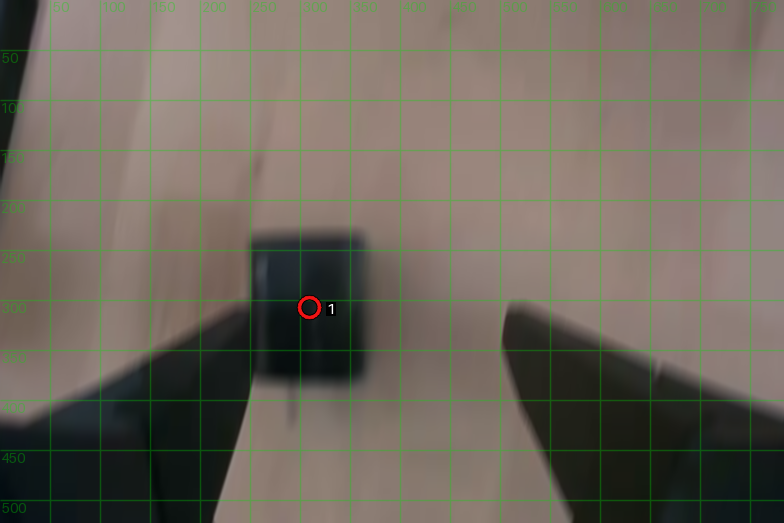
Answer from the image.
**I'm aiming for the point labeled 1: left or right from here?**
left

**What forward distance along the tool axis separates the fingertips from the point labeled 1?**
0.9 cm

